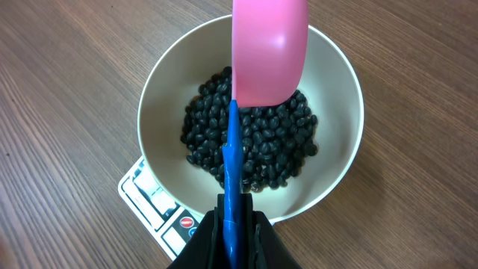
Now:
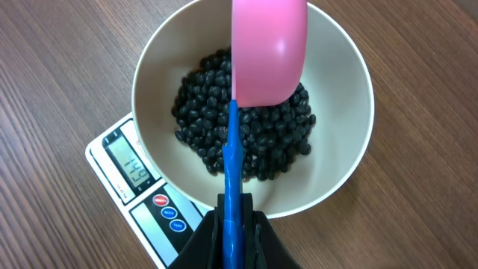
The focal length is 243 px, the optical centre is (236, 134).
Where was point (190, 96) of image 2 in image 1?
[194, 122]
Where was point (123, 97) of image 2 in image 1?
hidden
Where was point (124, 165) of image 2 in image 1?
[151, 195]
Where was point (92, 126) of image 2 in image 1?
[122, 165]
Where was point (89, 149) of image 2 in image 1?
[120, 185]
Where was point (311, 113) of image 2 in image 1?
[312, 113]
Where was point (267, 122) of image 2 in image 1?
[268, 131]
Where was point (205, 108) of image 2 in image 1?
[208, 130]
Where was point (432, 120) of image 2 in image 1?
[454, 93]
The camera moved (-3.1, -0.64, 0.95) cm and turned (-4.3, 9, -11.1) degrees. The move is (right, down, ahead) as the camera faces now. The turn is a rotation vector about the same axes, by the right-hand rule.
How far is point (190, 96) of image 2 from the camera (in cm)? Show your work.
Same point in image 1: (194, 122)
Lens distortion: small
Corrected for the turn = (194, 122) rotated by (4.3, -9, 11.1) degrees = (158, 91)
Shift in x = 158 − 190 = -32 px
Pixels from centre = 158 − 236 = -78 px
Depth = (focal length × move right − pixels from centre × move ahead) ÷ shift = (243 × (-3.1) − (-78) × 0.95) ÷ (-32) = (-753.3 − (-74.1)) ÷ (-32) = -679.2 ÷ (-32) = 21.2 cm
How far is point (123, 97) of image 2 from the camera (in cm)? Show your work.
Same point in image 1: hidden, so can't triangulate
Estimated depth ≈ 26.9 cm
